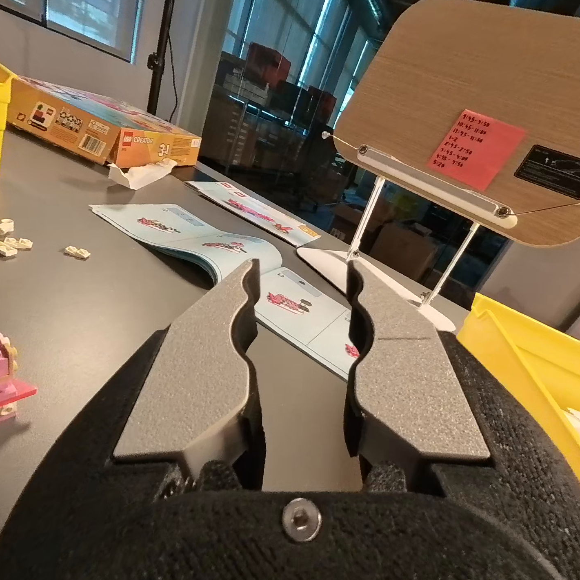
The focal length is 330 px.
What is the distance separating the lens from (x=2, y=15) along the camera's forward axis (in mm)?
2314

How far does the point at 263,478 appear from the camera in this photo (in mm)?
174

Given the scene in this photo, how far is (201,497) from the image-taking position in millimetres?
54

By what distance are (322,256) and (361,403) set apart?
45.4cm

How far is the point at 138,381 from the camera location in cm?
8.0

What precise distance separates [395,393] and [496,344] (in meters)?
0.167

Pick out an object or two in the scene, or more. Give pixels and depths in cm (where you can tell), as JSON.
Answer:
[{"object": "open booklet", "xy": [209, 243]}, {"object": "grey table", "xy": [82, 324], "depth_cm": 22.3}]

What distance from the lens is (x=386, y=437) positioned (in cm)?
6.6

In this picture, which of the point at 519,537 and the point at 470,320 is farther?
the point at 470,320

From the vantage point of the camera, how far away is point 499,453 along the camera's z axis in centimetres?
6.1

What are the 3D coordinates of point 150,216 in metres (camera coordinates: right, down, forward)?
(-0.169, -0.089, 0.412)

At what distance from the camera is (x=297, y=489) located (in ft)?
0.575

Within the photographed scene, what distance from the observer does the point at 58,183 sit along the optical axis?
39.8 centimetres

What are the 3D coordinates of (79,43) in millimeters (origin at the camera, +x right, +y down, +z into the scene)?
(-1671, -1970, 2730)

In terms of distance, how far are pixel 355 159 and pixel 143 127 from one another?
1.142 ft

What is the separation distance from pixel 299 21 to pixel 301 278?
550.0 cm

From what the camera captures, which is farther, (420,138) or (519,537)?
(420,138)

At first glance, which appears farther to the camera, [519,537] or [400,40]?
[400,40]
